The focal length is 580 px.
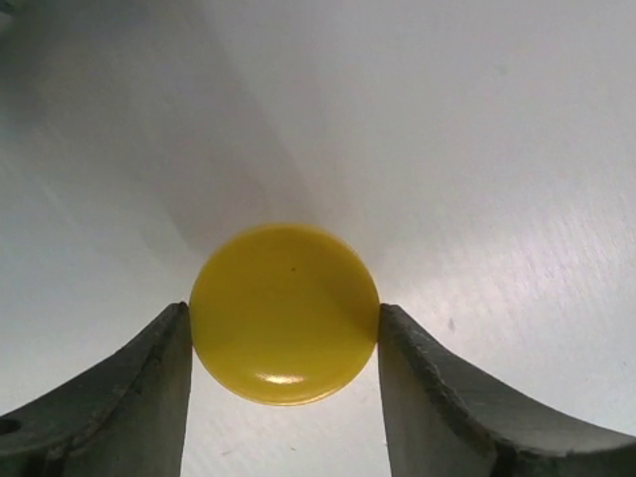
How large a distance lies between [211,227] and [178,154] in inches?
0.94

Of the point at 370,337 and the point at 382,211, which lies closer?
the point at 370,337

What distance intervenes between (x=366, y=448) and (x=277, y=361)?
69mm

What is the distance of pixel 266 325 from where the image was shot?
0.475 feet

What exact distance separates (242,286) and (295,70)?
0.206 ft

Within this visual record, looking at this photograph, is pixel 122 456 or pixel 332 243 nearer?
pixel 122 456

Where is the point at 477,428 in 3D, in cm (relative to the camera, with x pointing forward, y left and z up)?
(7.1, -2.0, -2.3)

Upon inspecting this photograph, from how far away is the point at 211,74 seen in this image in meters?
0.161

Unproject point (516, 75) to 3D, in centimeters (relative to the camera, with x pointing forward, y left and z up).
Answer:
(16.1, -5.5, 4.5)

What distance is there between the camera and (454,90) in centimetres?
16.2

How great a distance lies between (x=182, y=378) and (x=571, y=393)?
12.8cm

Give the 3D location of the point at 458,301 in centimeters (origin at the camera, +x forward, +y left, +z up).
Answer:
(17.9, -4.3, -1.9)

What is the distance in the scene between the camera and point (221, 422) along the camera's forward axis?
0.192 metres

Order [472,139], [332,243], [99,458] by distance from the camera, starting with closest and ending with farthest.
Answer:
[99,458], [332,243], [472,139]

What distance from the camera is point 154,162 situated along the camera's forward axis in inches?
6.61

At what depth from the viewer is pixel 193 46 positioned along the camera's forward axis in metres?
0.159

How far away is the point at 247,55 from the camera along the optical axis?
0.524 ft

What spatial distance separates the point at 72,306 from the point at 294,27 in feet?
0.361

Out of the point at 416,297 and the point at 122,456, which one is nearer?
the point at 122,456

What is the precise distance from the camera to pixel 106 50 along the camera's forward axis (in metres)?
0.159

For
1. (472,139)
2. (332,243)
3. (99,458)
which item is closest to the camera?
(99,458)

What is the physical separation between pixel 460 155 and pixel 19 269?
140 mm

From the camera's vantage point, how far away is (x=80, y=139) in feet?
0.545
